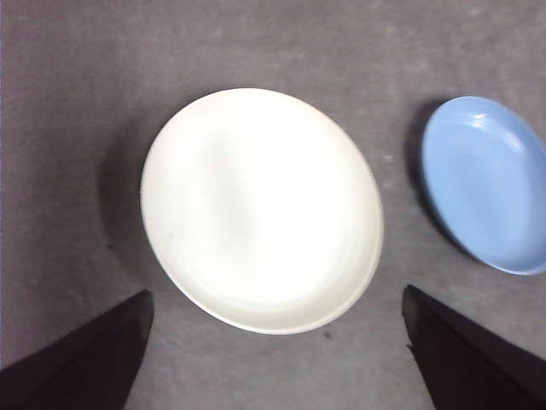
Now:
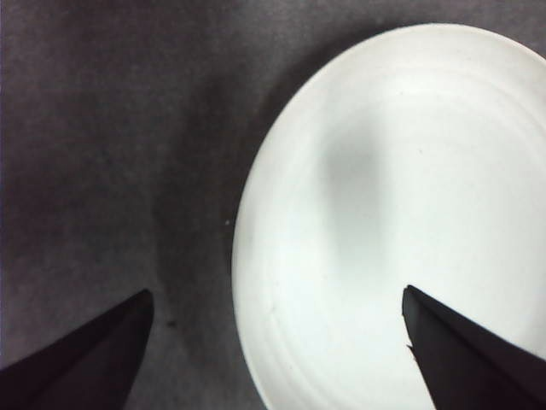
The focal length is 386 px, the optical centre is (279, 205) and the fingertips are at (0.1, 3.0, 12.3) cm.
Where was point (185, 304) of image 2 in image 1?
[117, 236]
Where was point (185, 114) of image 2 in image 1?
[113, 137]
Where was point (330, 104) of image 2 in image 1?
[194, 123]
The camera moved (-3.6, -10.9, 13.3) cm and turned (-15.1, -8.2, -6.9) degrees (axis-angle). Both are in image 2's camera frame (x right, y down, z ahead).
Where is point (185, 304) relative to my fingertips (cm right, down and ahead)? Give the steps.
In image 1: (117, 236)
Lens distortion: small
Corrected for the turn = (117, 236) rotated by (15.1, 8.2, 6.9) degrees = (180, 118)
Shift in y = 118 - 304 = -186 px
Pixels from centre = 118 - 205 = -87 px
Depth = (focal length * move down - pixels from centre * move ahead) / shift = (386 * (-10.9) - (-87) * 13.3) / (-186) = (-4207.4 - (-1157.1)) / (-186) = -3050.3 / (-186) = 16.4 cm
Right of the camera = (x - centre x) * depth / focal length = (185 - 279) * 16.4 / 386 = -4.0 cm
Down from the camera = (y - centre y) * depth / focal length = (304 - 205) * 16.4 / 386 = 4.2 cm
Offset = (right, down, depth) - fingertips = (-4.0, 4.2, 16.4) - (0.1, 3.0, 12.3) = (-4.1, 1.2, 4.1) cm
If I closed now, would that point be between the fingertips? no
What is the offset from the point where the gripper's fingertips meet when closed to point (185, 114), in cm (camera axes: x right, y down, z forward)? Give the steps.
In image 1: (113, 137)
Lens distortion: small
Corrected for the turn = (113, 137) rotated by (15.1, 8.2, 6.9) degrees = (179, 13)
Shift in y = 13 - 114 = -101 px
Pixels from centre = 13 - 205 = -192 px
Depth = (focal length * move down - pixels from centre * move ahead) / shift = (386 * (-10.9) - (-192) * 13.3) / (-101) = (-4207.4 - (-2553.6)) / (-101) = -1653.8 / (-101) = 16.4 cm
Right of the camera = (x - centre x) * depth / focal length = (185 - 279) * 16.4 / 386 = -4.0 cm
Down from the camera = (y - centre y) * depth / focal length = (114 - 205) * 16.4 / 386 = -3.9 cm
Offset = (right, down, depth) - fingertips = (-4.0, -3.9, 16.4) - (0.1, 3.0, 12.3) = (-4.1, -6.9, 4.1) cm
If I closed now, would that point be between the fingertips? no
